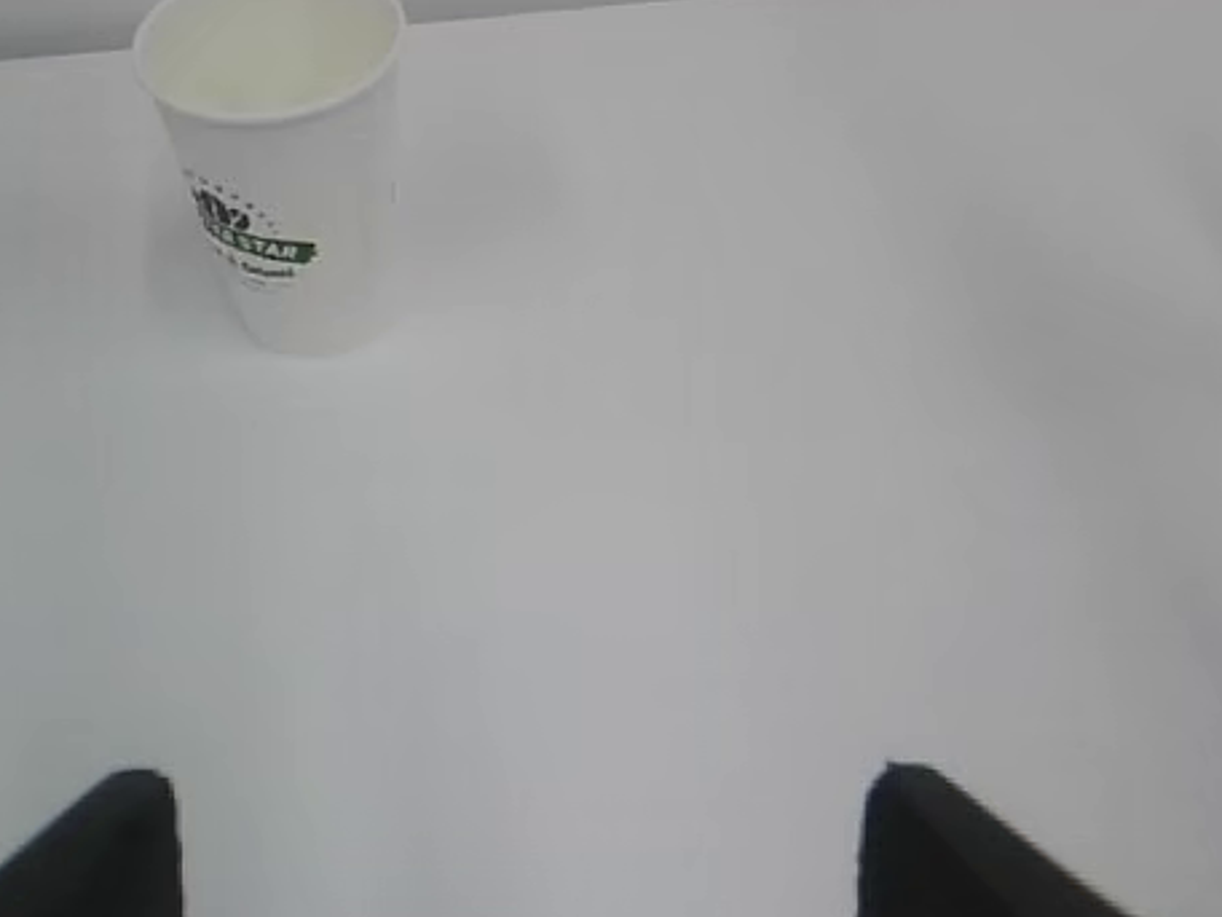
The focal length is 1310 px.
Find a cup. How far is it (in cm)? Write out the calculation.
Position in the image: (266, 60)
Edge pixels: (176, 151), (395, 160)
Size in the image = √((395 - 176)² + (160 - 151)²) = 219 px
True size ≈ 7.3 cm
Distance = focal length · true size / size in the image = 1310 · 7.3 / 219 = 43.7 cm
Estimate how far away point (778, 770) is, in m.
0.381
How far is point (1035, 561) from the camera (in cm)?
42.5
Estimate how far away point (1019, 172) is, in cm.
55.1
